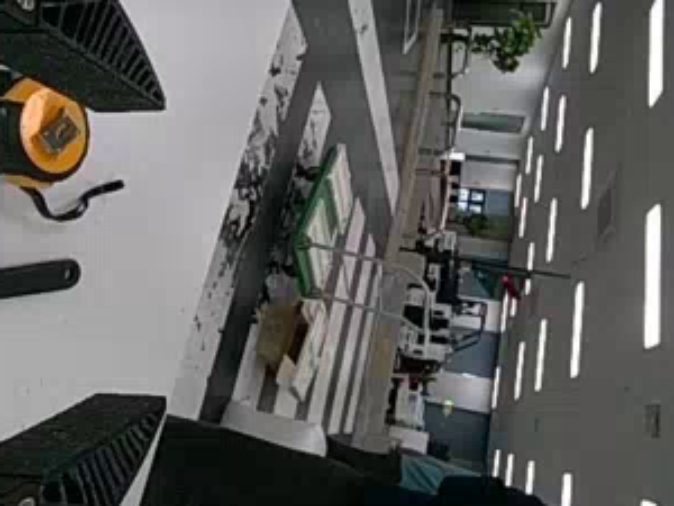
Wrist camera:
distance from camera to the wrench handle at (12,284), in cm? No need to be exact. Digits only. 36
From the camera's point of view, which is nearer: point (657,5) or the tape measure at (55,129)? tape measure at (55,129)
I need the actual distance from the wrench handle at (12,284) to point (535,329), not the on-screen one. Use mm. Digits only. 9879
